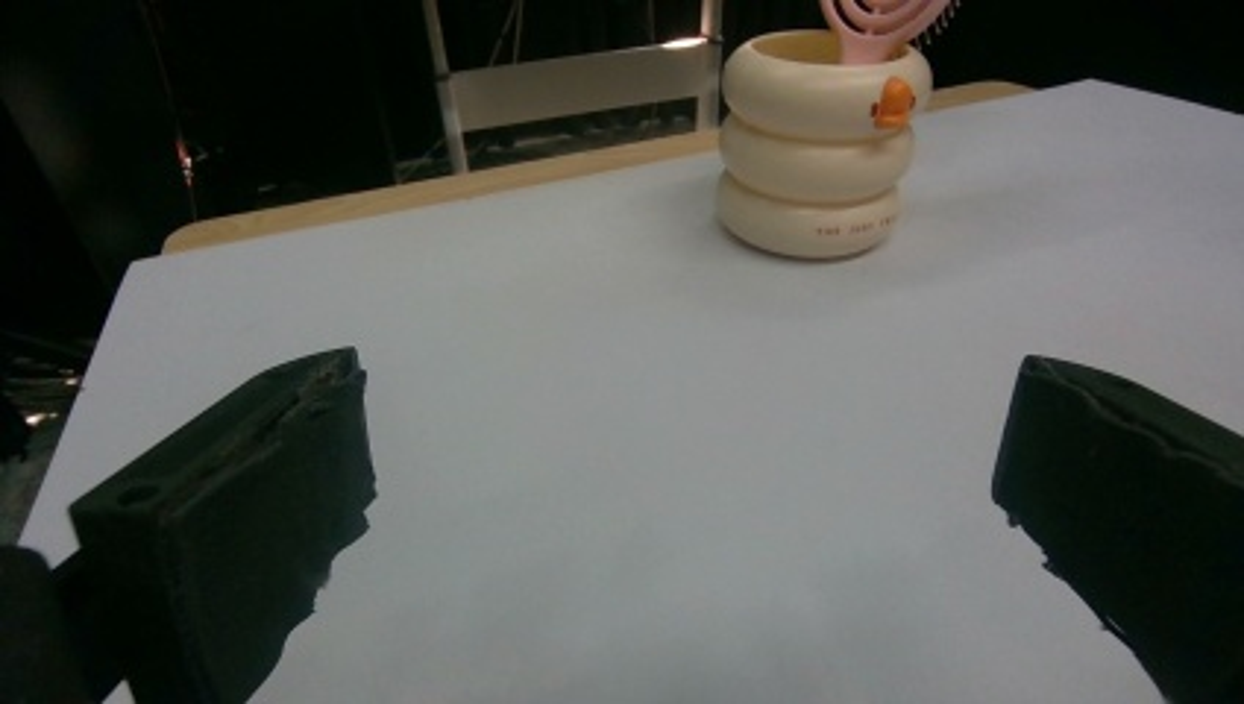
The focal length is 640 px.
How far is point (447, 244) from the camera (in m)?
0.375
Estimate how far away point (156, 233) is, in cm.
118.1
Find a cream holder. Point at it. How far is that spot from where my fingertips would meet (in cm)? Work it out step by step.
Where the fingertips would meet: at (676, 394), depth ~ 11.4 cm
Cream holder: at (817, 142), depth ~ 30.8 cm
Ahead = object depth - fingertip depth = 30.8 - 11.4 = 19.4 cm
Right of the fingertips ~ 8.5 cm
Down from the fingertips ~ -10.9 cm
Straight-line distance = sqrt(ahead**2 + right**2 + down**2) = sqrt(19.4**2 + 8.5**2 + (-10.9)**2) = 23.8 cm
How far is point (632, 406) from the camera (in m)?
0.259
